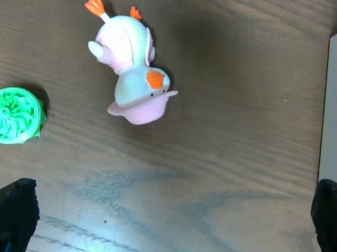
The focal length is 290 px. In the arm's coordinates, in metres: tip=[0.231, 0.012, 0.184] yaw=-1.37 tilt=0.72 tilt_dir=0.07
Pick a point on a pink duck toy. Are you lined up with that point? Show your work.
Pink duck toy: pixel (131, 79)
Going straight down, the gripper lands at: (147, 176)
Error right in the image ≈ -0.019 m
Error up in the image ≈ 0.083 m
Image right, in the arm's axes = (cos(yaw), sin(yaw)) = (cos(-1.37), sin(-1.37)) = (0.199, -0.980)
Image up, in the arm's axes = (-sin(yaw), cos(yaw)) = (0.980, 0.199)
Move = error right * image right + error up * image up = -0.019 * (0.199, -0.980) + 0.083 * (0.980, 0.199) = (0.078, 0.035) m
New position = tip + move = (0.231, 0.012) + (0.078, 0.035) = (0.309, 0.047) m
Distance to move = sqrt(0.078^2 + 0.035^2) = 0.085 m
Lined up (within 0.02 m)? 0.085 >= 0.02, so no
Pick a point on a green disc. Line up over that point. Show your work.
Green disc: pixel (12, 115)
Going straight down, the gripper lands at: (147, 176)
Error right in the image ≈ -0.123 m
Error up in the image ≈ 0.054 m
Image right, in the arm's axes = (cos(yaw), sin(yaw)) = (cos(-1.37), sin(-1.37)) = (0.199, -0.980)
Image up, in the arm's axes = (-sin(yaw), cos(yaw)) = (0.980, 0.199)
Move = error right * image right + error up * image up = -0.123 * (0.199, -0.980) + 0.054 * (0.980, 0.199) = (0.028, 0.131) m
New position = tip + move = (0.231, 0.012) + (0.028, 0.131) = (0.259, 0.143) m
Distance to move = sqrt(0.028^2 + 0.131^2) = 0.134 m
Lined up before the move (within 0.02 m)? 0.134 >= 0.02, so no
